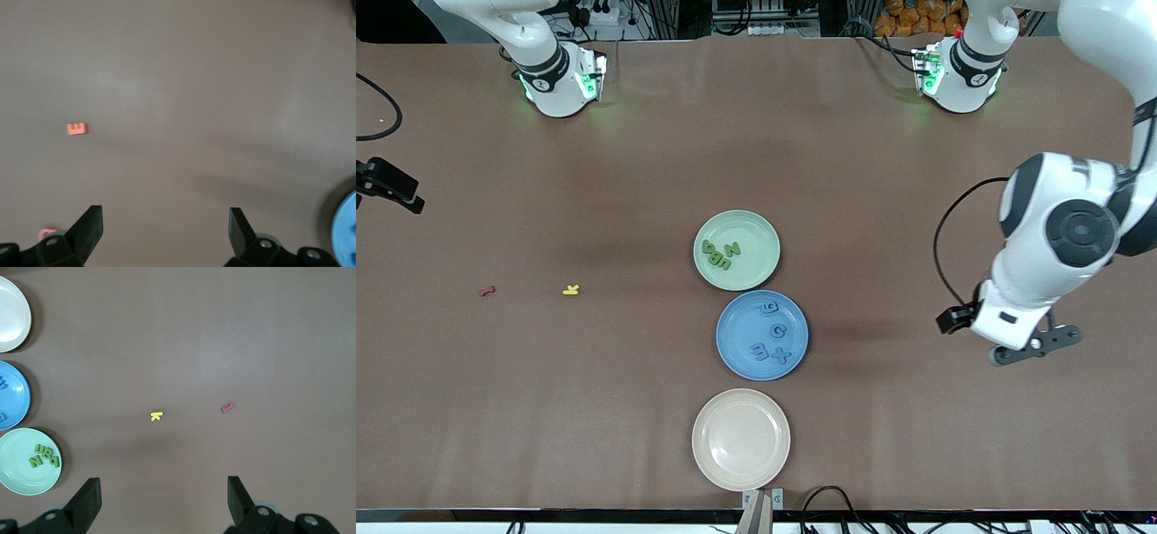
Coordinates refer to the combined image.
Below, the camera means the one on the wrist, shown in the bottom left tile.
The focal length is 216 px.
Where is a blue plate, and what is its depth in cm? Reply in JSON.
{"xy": [14, 397], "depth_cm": 60.9}
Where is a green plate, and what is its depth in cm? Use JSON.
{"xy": [17, 482], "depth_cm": 62.7}
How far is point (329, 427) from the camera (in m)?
0.595
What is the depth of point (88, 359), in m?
0.597
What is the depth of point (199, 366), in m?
0.590
